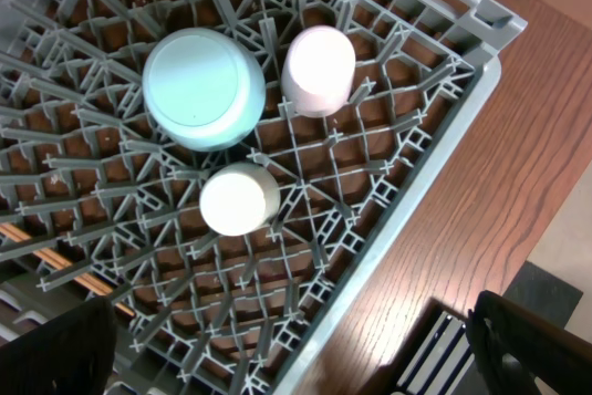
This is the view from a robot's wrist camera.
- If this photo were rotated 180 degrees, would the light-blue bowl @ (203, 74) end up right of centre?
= yes
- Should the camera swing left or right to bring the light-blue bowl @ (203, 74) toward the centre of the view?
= left
